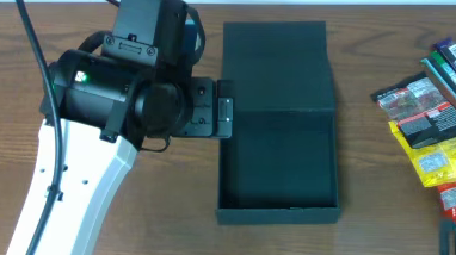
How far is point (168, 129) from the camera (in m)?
0.58
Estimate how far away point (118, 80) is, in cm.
42.5
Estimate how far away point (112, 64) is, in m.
0.43
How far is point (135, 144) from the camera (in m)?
0.46
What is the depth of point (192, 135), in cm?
60.4
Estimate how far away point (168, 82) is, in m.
0.55
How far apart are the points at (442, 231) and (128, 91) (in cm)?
39.4
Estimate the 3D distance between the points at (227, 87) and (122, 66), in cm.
19.8
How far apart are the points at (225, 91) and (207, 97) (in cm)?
3.1
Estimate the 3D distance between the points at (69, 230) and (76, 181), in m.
0.04
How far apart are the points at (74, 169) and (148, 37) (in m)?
0.14
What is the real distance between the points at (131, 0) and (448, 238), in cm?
42.2
